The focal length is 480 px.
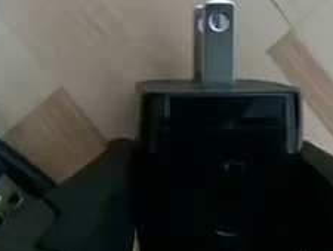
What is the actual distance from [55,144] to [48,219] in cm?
4.6

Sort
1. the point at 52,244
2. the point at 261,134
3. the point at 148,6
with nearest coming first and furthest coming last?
the point at 52,244 < the point at 261,134 < the point at 148,6

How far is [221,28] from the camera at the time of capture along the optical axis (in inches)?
3.72

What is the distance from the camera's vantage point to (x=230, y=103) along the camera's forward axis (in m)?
0.086

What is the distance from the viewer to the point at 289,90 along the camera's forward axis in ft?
0.296

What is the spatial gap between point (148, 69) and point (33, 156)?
34 millimetres

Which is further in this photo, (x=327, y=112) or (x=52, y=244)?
(x=327, y=112)

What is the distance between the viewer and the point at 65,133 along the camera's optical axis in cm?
11.5

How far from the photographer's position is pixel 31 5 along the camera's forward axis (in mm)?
110

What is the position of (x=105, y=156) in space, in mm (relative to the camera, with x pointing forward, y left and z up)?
(96, 12, -6)

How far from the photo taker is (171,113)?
8.6 centimetres

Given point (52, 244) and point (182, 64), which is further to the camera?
point (182, 64)

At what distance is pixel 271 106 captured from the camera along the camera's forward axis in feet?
0.288

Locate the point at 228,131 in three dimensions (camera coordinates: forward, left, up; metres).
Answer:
(0.087, -0.011, -0.001)

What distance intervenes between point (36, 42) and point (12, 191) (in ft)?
0.115

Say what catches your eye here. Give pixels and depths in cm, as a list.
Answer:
- black power adapter (218, 201): 8.9 cm
- metal prong (215, 37): 9.4 cm

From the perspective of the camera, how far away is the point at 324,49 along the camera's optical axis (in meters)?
0.121
